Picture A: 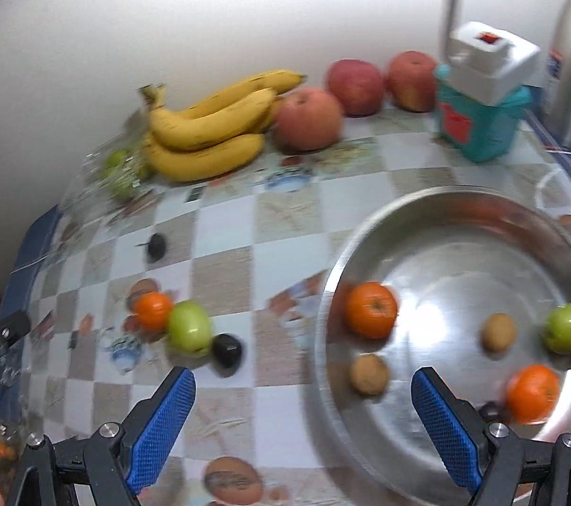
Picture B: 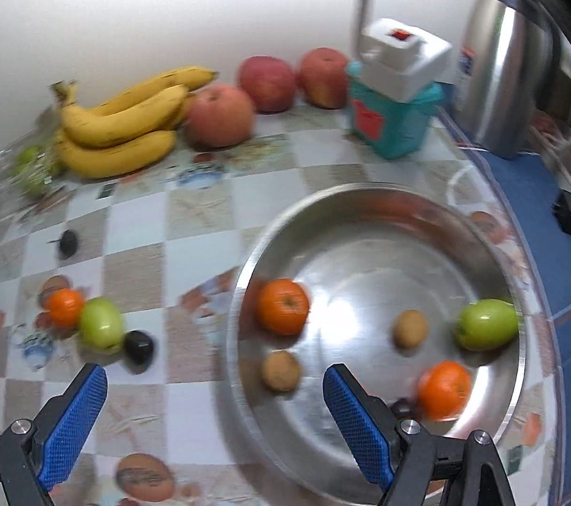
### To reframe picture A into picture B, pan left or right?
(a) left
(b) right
b

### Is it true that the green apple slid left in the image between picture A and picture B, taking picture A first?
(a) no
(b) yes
b

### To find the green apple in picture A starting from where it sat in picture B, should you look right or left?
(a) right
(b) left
a

